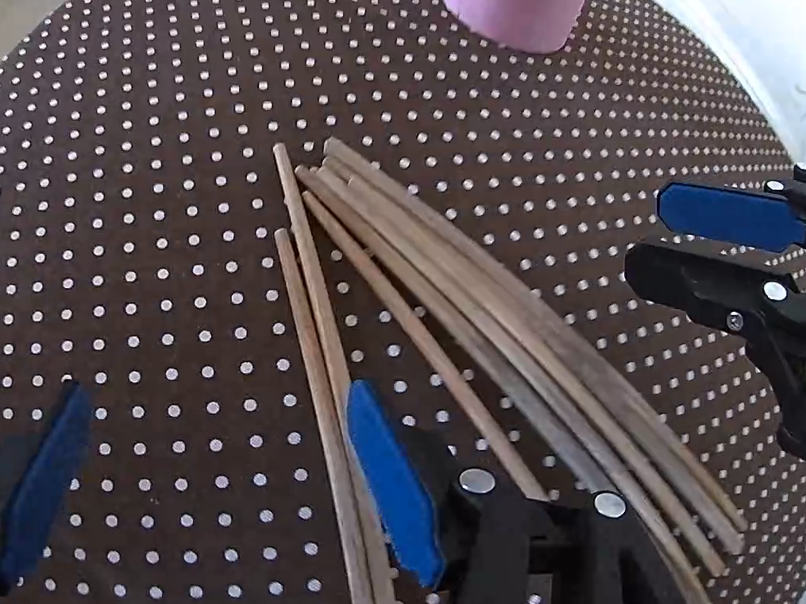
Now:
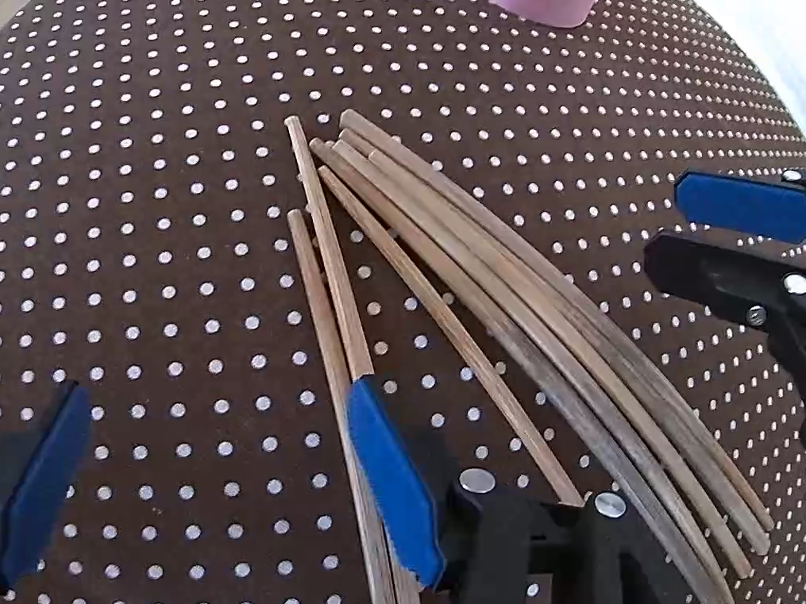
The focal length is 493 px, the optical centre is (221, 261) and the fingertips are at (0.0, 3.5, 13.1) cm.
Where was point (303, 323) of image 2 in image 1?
[287, 333]
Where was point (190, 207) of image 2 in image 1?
[186, 228]
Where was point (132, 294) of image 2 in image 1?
[132, 307]
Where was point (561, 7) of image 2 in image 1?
[540, 33]
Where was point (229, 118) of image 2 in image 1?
[221, 146]
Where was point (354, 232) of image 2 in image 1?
[334, 252]
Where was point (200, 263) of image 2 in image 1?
[194, 279]
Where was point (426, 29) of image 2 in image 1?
[408, 58]
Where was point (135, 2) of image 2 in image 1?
[135, 32]
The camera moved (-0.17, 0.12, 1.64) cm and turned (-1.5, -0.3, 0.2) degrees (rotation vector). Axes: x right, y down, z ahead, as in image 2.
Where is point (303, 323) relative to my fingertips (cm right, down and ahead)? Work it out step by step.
In image 1: (287, 333)
Lens distortion: too large to triangulate
Estimated depth ≈ 13.9 cm
Right of the camera = (x − centre x) × depth ÷ focal length = (303 − 221) × 13.9 ÷ 493 = 2.3 cm
Down from the camera = (y − centre y) × depth ÷ focal length = (323 − 261) × 13.9 ÷ 493 = 1.7 cm
From the fingertips = (right, down, depth) − fingertips = (2.3, 1.7, 13.9) − (0.0, 3.5, 13.1) = (2.3, -1.8, 0.8) cm
Is that point where the fingertips would close? maybe
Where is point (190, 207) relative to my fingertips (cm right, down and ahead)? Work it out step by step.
In image 1: (186, 228)
Lens distortion: small
Corrected for the turn = (186, 228) rotated by (1.5, 0.3, -0.2) degrees = (188, 215)
Parallax in y = 215 − 207 = 8 px, too small to triangulate
Estimated depth ≈ 15.9 cm
Right of the camera = (x − centre x) × depth ÷ focal length = (190 − 221) × 15.9 ÷ 493 = -1.0 cm
Down from the camera = (y − centre y) × depth ÷ focal length = (207 − 261) × 15.9 ÷ 493 = -1.7 cm
From the fingertips = (right, down, depth) − fingertips = (-1.0, -1.7, 15.9) − (0.0, 3.5, 13.1) = (-1.0, -5.2, 2.8) cm
Is that point where the fingertips would close? no
